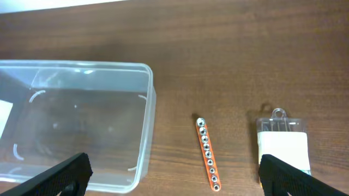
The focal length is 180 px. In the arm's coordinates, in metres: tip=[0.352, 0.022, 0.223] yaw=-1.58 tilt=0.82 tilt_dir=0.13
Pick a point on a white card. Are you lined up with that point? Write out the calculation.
White card: at (282, 142)
Spot straight below the gripper: (192, 167)
Gap right in the image ≈ 0.139 m
Gap up in the image ≈ 0.034 m
Image right, in the arm's axes = (cos(yaw), sin(yaw)) = (cos(-1.58), sin(-1.58)) = (-0.009, -1.000)
Image up, in the arm's axes = (-sin(yaw), cos(yaw)) = (1.000, -0.009)
Move = gap right × image right + gap up × image up = 0.139 × (-0.009, -1.000) + 0.034 × (1.000, -0.009) = (0.033, -0.139) m
Target = tip + move = (0.352, 0.022) + (0.033, -0.139) = (0.385, -0.117) m
Distance to move = √(0.033² + (-0.139)²) = 0.143 m
Lined up (within 0.02 m)? 0.143 ≥ 0.02, so no
